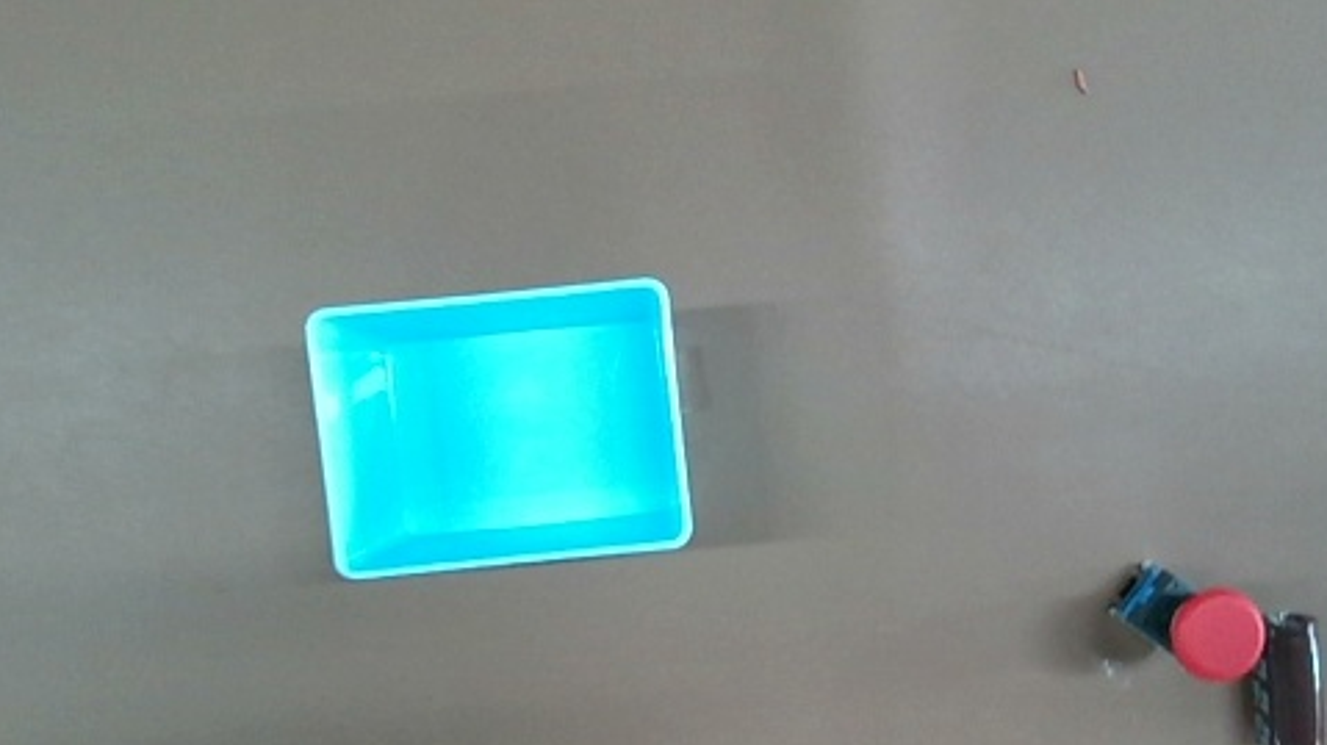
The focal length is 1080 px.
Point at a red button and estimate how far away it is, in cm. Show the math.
Location: (1220, 624)
Edges: (1173, 634), (1264, 634)
Size in the image = 1264 - 1173 = 91 px
True size ≈ 3.8 cm
Distance from the camera = focal length * true size / size in the image = 1080 * 3.8 / 91 = 45.1 cm
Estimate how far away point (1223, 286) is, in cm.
50.0
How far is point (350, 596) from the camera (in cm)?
49.8
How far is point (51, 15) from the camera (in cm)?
47.6
